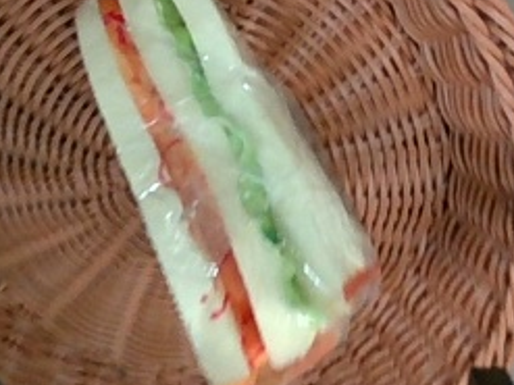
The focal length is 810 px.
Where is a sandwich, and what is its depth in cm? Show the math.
Location: (261, 244)
Edges: (139, 208), (307, 139)
Apparent span = √((307 − 139)² + (208 − 139)²) = 182 px
Actual span ≈ 5.5 cm
Distance = focal length × actual span / apparent span = 810 × 5.5 / 182 = 24.5 cm
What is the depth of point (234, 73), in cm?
25.6
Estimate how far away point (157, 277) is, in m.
0.35
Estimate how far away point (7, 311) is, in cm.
35.9
